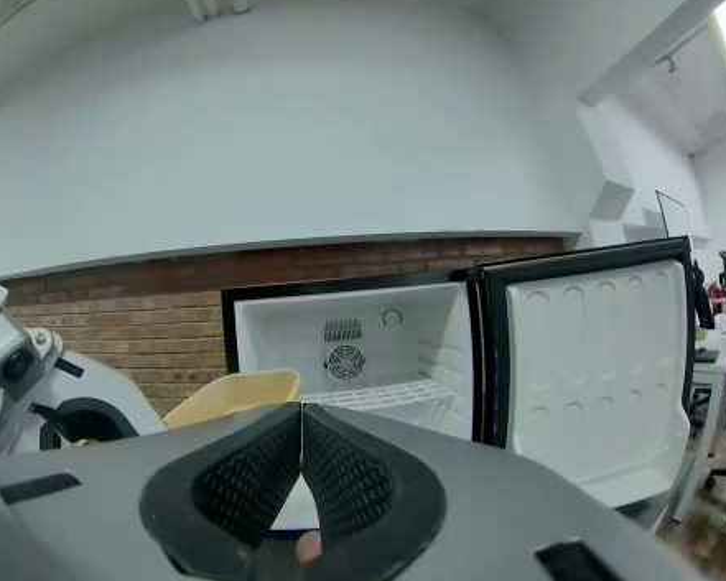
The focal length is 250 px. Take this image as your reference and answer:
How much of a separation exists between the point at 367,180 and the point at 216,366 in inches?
34.36

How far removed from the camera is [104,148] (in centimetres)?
58.0

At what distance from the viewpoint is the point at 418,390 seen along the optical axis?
47.6 centimetres

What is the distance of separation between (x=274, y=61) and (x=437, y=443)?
1.297 meters

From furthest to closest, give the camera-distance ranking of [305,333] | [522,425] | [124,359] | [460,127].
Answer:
1. [460,127]
2. [124,359]
3. [305,333]
4. [522,425]

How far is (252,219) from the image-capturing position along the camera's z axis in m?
0.730

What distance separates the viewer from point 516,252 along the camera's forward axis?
1143mm

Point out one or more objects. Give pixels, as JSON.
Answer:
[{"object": "container", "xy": [232, 395]}]

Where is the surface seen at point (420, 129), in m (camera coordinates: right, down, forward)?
(0.255, -0.644, 0.908)

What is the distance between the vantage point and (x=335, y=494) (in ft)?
0.260

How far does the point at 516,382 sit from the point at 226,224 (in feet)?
2.750

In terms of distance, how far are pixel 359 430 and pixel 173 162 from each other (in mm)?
1021

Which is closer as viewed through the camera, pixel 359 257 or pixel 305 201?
pixel 305 201

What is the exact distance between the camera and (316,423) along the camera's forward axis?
96mm

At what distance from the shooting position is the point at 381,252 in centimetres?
97.1

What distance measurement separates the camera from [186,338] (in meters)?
0.767

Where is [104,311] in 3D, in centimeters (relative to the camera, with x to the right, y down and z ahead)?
(-102.3, 10.2, 67.0)

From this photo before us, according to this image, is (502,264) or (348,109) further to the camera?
(348,109)
